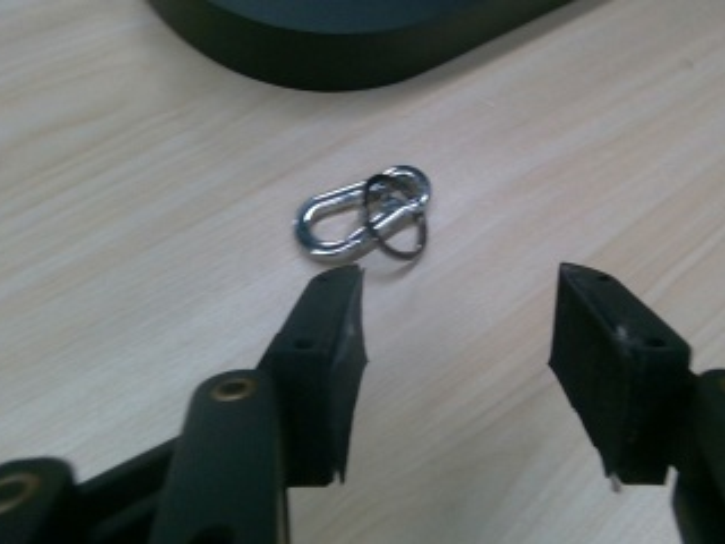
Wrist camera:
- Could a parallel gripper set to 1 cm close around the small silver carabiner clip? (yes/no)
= no
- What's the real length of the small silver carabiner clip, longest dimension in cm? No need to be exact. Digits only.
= 4
